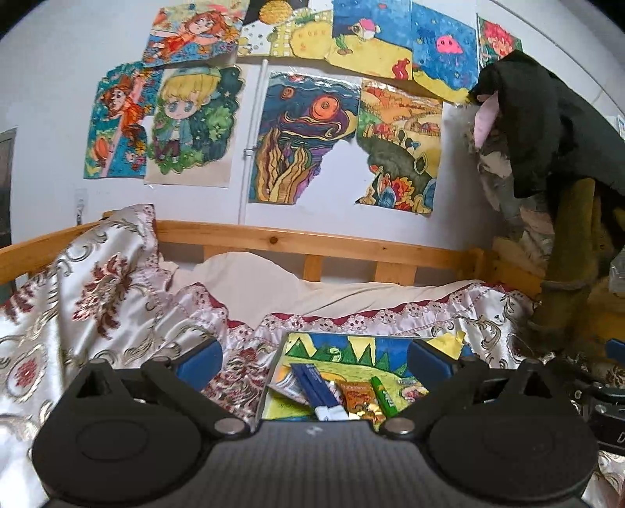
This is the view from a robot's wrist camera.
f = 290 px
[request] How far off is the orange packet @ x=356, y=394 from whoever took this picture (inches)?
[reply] Estimated at 16.2 in.
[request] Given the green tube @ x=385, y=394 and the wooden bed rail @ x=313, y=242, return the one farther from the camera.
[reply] Looks like the wooden bed rail.
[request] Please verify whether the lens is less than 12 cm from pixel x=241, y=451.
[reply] yep
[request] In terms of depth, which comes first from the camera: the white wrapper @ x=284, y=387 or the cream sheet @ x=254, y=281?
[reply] Closer: the white wrapper
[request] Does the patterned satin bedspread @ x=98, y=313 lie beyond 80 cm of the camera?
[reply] nope
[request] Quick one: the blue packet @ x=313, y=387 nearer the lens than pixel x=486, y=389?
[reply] nope
